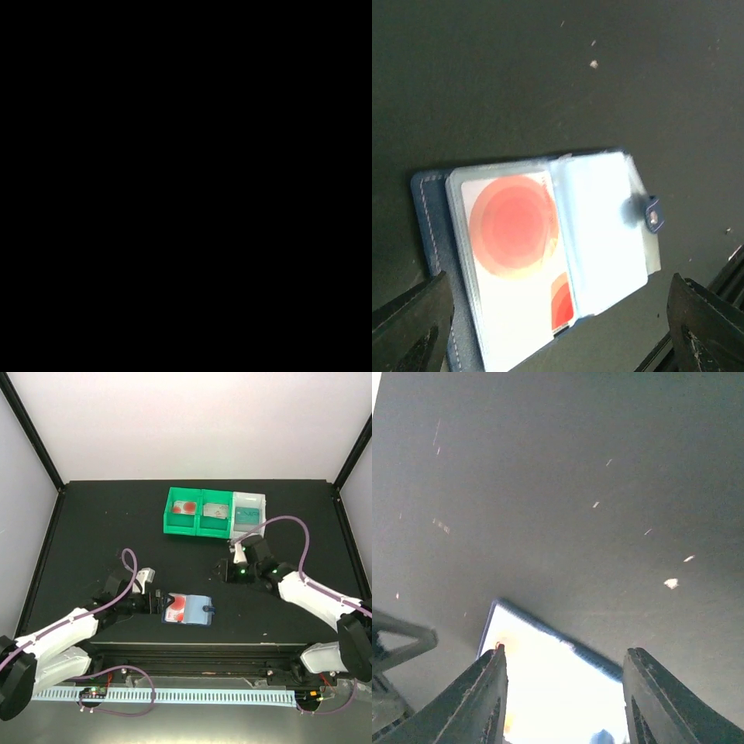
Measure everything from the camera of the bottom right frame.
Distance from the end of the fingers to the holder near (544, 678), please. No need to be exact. ~15 centimeters.
